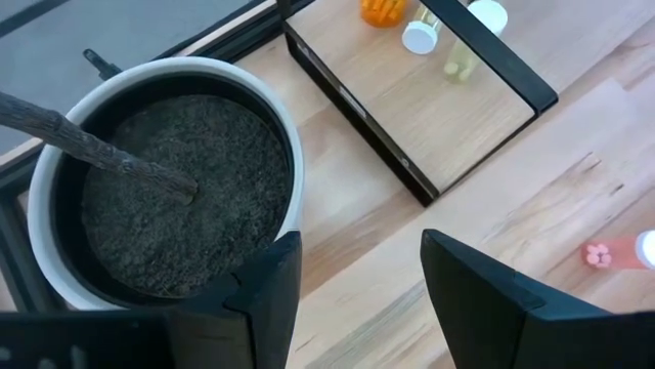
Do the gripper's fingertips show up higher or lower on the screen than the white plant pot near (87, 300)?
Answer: Higher.
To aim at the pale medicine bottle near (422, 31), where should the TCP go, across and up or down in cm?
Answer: Right 5.9 cm, then up 8.2 cm.
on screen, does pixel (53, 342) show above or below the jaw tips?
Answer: Below.
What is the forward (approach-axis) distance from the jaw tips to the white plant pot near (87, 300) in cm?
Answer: About 2.3 cm.
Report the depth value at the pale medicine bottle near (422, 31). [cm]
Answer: About 25.3 cm.
